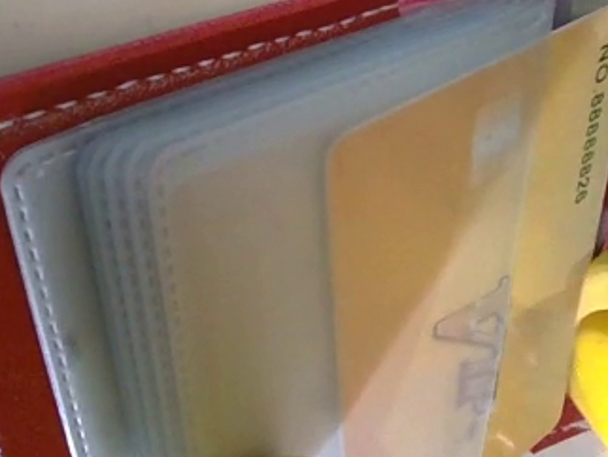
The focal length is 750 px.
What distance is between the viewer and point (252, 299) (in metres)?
0.07

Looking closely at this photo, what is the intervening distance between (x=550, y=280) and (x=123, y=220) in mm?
74

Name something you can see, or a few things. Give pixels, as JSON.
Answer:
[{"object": "clear sleeves", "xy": [199, 259]}]

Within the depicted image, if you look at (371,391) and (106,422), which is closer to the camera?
(106,422)

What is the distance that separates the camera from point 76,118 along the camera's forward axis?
0.204 feet

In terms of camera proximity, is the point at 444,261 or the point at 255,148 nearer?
the point at 255,148

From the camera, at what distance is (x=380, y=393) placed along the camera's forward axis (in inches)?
3.80

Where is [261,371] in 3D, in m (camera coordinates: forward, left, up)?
(0.078, 0.005, -0.015)

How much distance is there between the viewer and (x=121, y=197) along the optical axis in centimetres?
6.0

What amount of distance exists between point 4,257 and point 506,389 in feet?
0.28

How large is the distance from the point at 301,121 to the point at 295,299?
0.064 feet

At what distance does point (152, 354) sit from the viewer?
68 millimetres

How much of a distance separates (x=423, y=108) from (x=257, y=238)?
0.076ft

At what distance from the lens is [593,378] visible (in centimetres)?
10.7

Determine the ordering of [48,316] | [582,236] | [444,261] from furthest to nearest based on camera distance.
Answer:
[582,236], [444,261], [48,316]

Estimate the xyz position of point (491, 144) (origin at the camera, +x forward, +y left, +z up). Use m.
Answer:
(0.089, -0.022, 0.010)

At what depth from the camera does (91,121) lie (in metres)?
0.06

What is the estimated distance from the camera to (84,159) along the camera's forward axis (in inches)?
2.42
